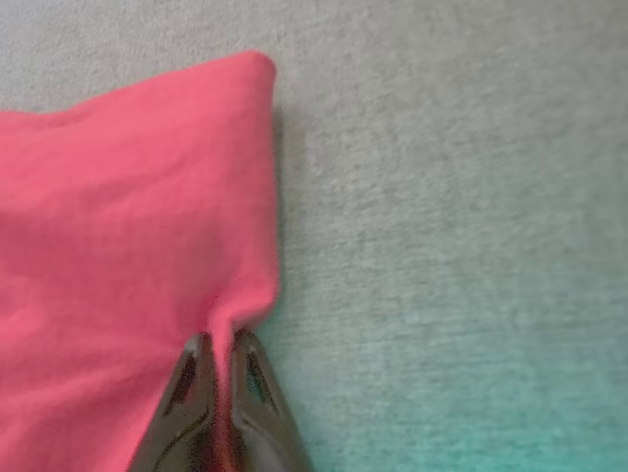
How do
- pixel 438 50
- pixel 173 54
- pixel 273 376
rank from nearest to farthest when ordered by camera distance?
1. pixel 273 376
2. pixel 438 50
3. pixel 173 54

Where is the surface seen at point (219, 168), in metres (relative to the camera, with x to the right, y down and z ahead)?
(-0.021, -0.015, 0.102)

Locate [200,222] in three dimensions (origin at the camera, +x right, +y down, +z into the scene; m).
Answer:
(-0.024, -0.003, 0.096)

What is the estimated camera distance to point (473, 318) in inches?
3.83

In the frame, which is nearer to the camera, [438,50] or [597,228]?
[597,228]

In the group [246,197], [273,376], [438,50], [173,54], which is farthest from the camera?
[173,54]

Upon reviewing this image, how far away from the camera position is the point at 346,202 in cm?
11.5

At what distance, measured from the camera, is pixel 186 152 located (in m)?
0.10

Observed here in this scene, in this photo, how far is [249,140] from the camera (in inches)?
4.22

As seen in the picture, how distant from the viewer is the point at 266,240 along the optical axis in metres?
0.10

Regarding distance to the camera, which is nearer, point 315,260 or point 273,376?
point 273,376

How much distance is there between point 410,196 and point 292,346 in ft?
0.14

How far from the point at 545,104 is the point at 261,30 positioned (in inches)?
3.39

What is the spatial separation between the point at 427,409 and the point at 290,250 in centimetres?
4.4

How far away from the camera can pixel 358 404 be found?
9.2 cm

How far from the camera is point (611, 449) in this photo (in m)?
0.08

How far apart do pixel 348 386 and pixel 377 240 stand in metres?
0.03

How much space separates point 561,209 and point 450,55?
0.05m

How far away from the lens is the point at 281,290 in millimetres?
106

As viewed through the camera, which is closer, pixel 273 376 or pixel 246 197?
pixel 273 376

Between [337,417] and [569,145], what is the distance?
0.251 ft

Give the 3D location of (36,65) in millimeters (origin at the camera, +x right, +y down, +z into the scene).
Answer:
(-117, -74, 181)

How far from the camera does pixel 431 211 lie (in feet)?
0.36
